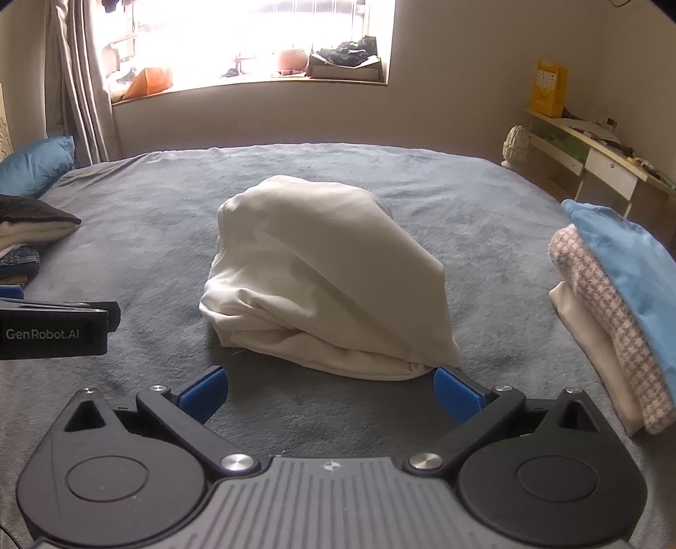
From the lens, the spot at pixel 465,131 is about 133.0 cm away.
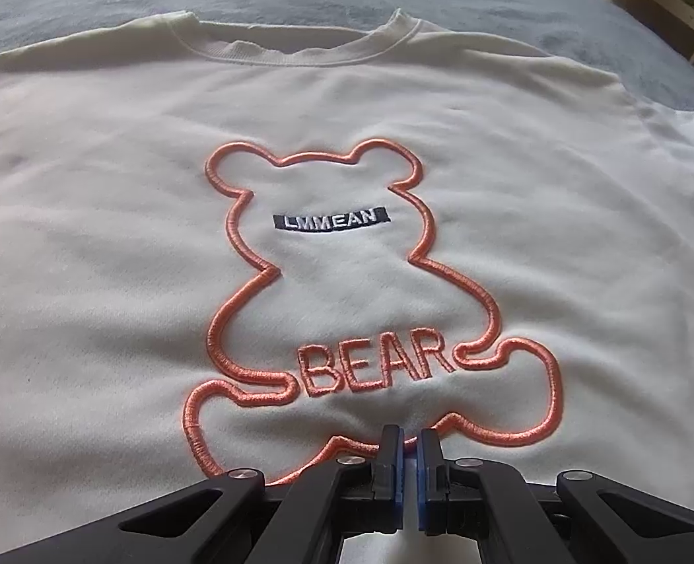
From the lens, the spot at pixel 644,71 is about 47.1 cm away.
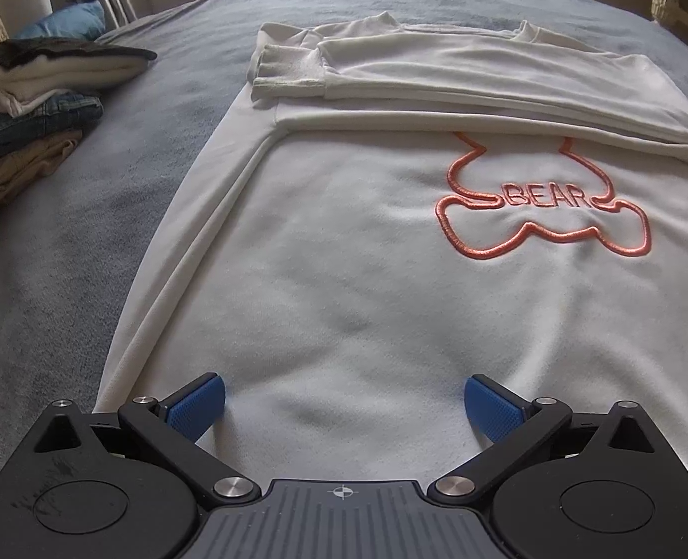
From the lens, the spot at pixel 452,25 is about 35.7 cm away.
